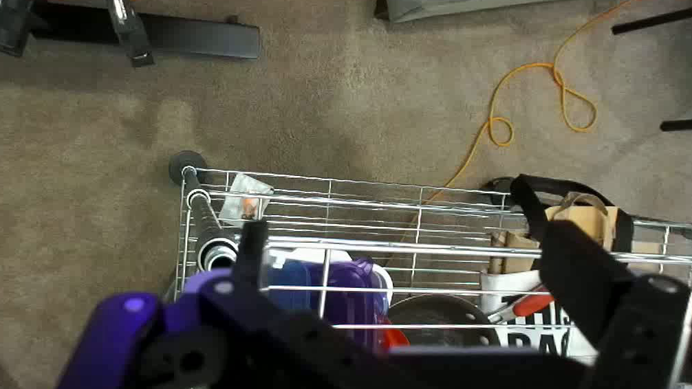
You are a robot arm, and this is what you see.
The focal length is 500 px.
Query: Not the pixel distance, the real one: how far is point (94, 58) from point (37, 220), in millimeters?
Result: approx. 418 mm
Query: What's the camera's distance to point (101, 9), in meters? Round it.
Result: approx. 1.13 m
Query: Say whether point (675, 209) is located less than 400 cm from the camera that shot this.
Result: yes
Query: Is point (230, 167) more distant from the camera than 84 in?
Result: no
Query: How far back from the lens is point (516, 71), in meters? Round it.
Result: approx. 1.62 m
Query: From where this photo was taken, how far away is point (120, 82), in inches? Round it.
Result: approx. 48 in
